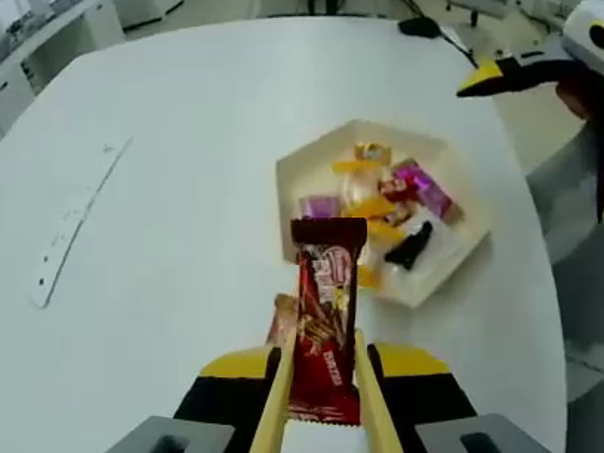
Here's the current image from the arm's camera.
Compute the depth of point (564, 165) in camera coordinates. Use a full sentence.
Point (564, 165) is at a depth of 27.0 centimetres.

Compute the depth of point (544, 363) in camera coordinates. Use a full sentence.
Point (544, 363) is at a depth of 20.4 centimetres.

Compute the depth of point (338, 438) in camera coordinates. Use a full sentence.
Point (338, 438) is at a depth of 20.4 centimetres.

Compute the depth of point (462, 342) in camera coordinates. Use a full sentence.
Point (462, 342) is at a depth of 23.2 centimetres.

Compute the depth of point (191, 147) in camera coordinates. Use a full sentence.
Point (191, 147) is at a depth of 40.0 centimetres.

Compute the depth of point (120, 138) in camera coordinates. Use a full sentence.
Point (120, 138) is at a depth of 43.8 centimetres.

